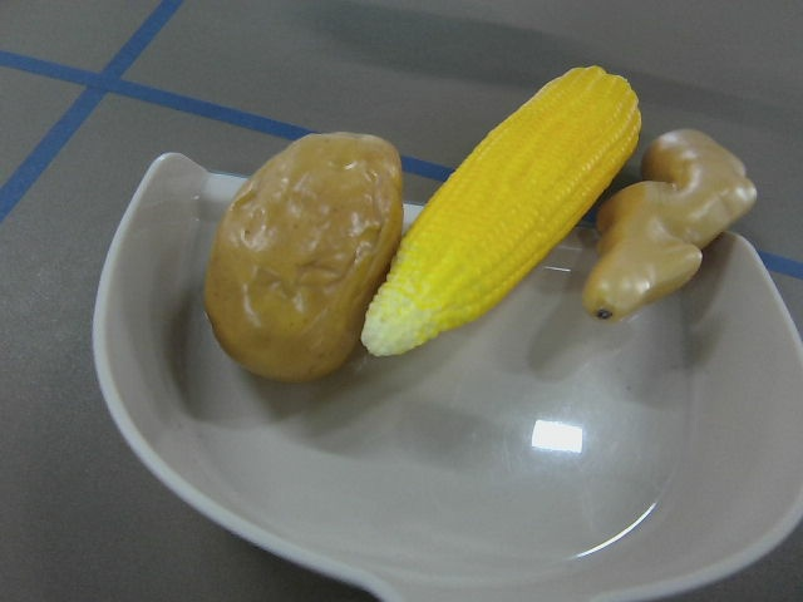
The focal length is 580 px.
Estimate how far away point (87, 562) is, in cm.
17.2
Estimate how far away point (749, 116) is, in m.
0.330
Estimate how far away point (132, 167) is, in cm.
25.3
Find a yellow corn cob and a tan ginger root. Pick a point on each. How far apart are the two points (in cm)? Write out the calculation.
Yellow corn cob: at (522, 188), depth ≈ 21.1 cm
Tan ginger root: at (656, 225), depth ≈ 22.6 cm
Offset across the image ≈ 5.6 cm
Depth offset = 22.6 − 21.1 = 1.5 cm
Total distance = √(offset across the image² + depth offset²) = √(5.6² + 1.5²) = 5.8 cm
